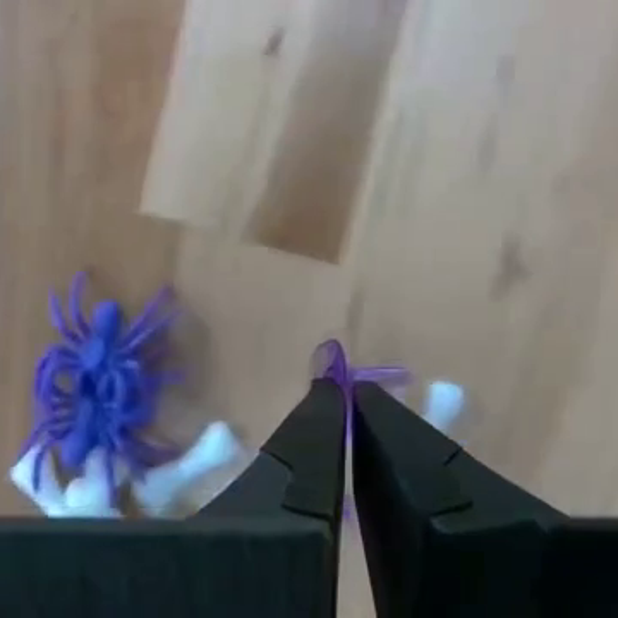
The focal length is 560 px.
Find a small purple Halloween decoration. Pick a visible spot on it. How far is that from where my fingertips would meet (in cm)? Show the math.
Where the fingertips would meet: pixel (350, 410), depth ~ 11.0 cm
Small purple Halloween decoration: pixel (98, 380), depth ~ 11.1 cm
Ahead = object depth - fingertip depth = 11.1 - 11.0 = 0.1 cm
Right of the fingertips ~ -5.0 cm
Down from the fingertips ~ -0.6 cm
Straight-line distance = sqrt(ahead**2 + right**2 + down**2) = sqrt(0.1**2 + (-5.0)**2 + (-0.6)**2) = 5.0 cm
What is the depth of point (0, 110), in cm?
10.9
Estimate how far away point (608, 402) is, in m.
0.127
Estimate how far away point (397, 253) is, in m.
0.119
